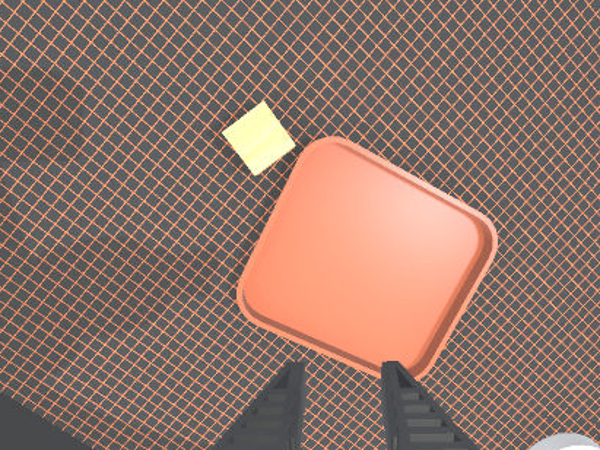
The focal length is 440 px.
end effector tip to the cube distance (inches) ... 7
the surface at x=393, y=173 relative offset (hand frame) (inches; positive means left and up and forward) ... -1, +1, +7
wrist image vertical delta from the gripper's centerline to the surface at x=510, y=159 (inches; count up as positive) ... +1
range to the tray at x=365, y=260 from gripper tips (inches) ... 7
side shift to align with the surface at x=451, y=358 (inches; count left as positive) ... -3
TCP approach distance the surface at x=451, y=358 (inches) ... 7
